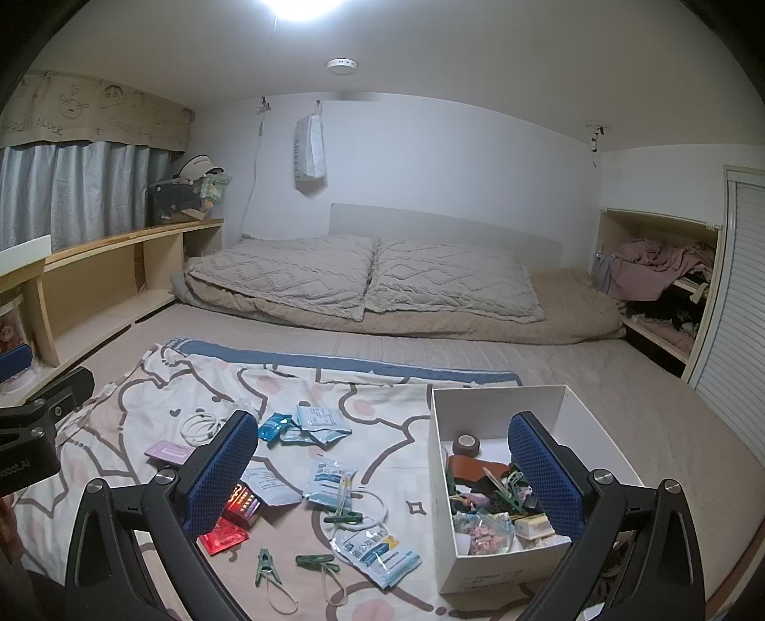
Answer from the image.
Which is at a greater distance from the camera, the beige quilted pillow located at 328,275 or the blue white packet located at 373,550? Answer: the beige quilted pillow
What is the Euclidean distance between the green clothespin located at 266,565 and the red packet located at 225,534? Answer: about 2.8 inches
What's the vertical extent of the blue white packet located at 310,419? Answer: about 1.2 inches
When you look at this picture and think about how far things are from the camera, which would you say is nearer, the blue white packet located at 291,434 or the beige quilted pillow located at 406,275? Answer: the blue white packet
